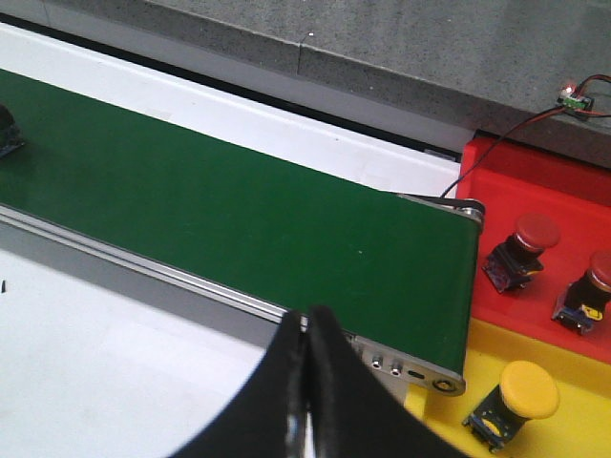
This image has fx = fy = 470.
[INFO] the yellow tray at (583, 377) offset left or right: 22.5 cm right
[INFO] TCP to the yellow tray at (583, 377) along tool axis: 22.0 cm
